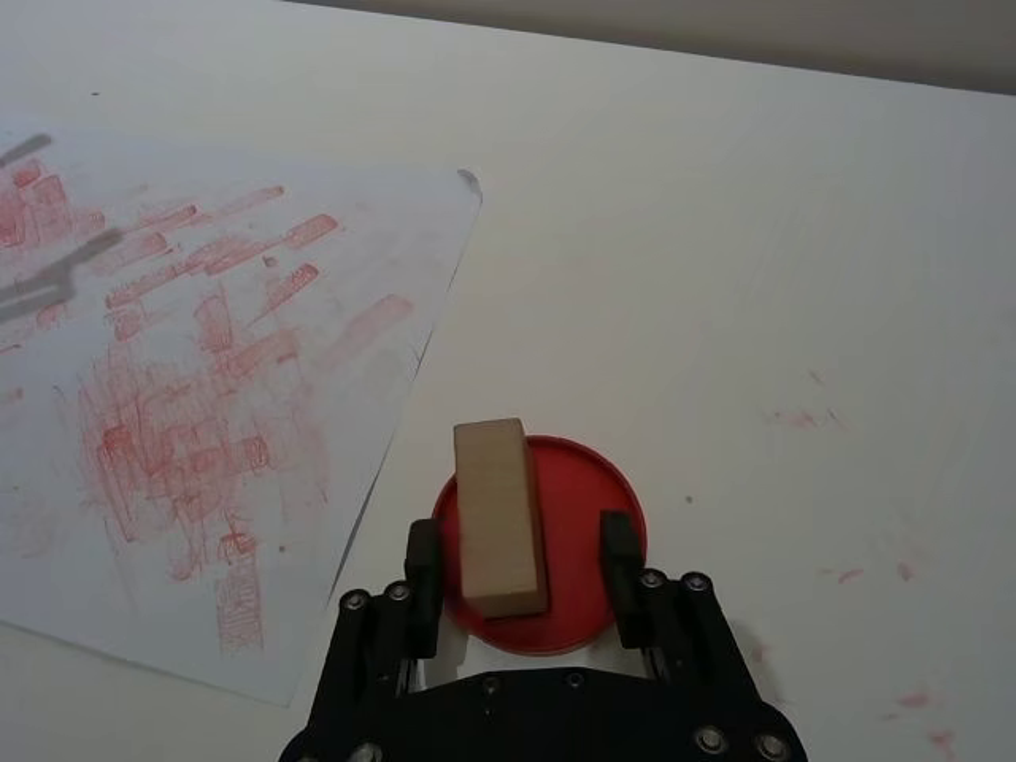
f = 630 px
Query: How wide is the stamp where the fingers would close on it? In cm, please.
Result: Approximately 1.9 cm.
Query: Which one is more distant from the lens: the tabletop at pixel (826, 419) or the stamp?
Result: The tabletop.
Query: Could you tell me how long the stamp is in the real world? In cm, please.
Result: Approximately 4.9 cm.
